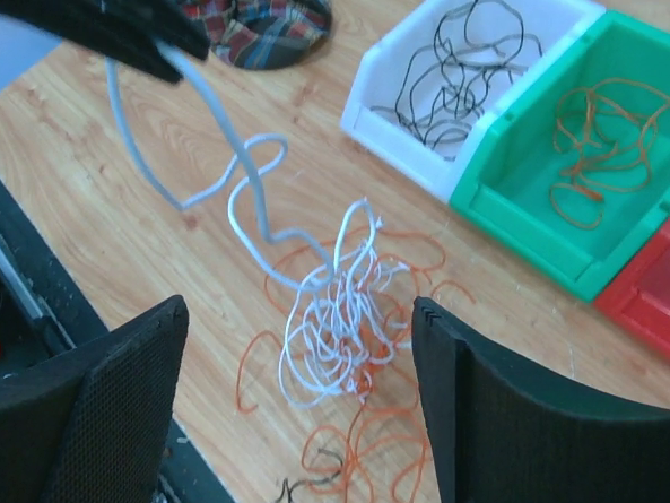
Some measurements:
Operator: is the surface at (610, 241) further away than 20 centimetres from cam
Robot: Yes.
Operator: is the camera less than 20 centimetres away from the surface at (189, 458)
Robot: No.
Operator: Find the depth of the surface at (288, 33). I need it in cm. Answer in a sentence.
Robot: That's 48.9 centimetres.
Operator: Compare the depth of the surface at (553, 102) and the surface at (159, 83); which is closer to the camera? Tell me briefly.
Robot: Looks like the surface at (553, 102).
